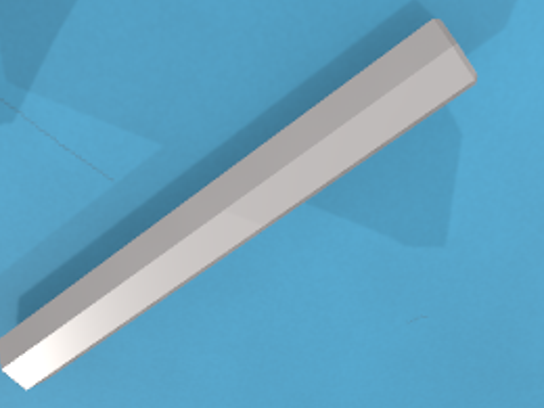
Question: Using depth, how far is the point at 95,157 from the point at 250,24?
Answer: The actual distance between the point at 95,157 and the point at 250,24 is close to 1.0 in.

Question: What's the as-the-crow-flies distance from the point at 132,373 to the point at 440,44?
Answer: In the real scene, the point at 132,373 and the point at 440,44 are separated by 2.5 in, point to point.

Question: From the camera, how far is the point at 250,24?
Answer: The point at 250,24 is at a depth of 3.8 in.

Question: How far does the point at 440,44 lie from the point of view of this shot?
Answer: The distance from the camera to the point at 440,44 is 3.5 in.

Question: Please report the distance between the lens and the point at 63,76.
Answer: Judging by eye, the point at 63,76 is 3.8 in from the camera.

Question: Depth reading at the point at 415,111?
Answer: The picture puts the point at 415,111 at a depth of 3.6 in.

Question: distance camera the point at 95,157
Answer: Looking through the camera, the point at 95,157 is about 4.0 in away.

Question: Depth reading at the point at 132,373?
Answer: The camera is separated from the point at 132,373 by 4.7 in.

